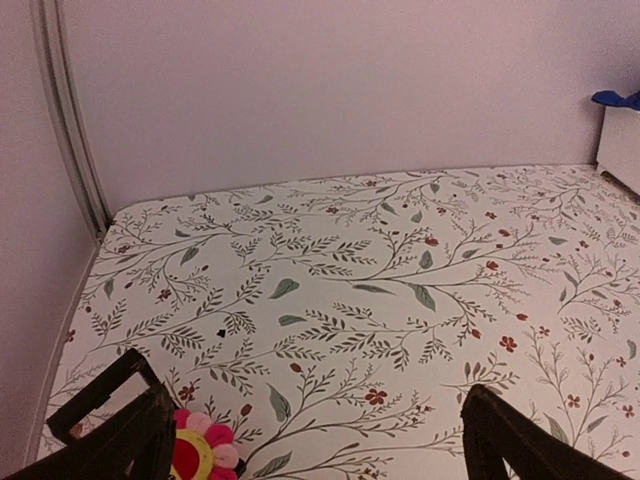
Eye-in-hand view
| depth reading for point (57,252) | 0.321 m |
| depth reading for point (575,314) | 0.269 m |
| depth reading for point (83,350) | 0.243 m |
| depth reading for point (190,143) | 0.421 m |
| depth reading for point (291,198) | 0.446 m |
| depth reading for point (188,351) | 0.253 m |
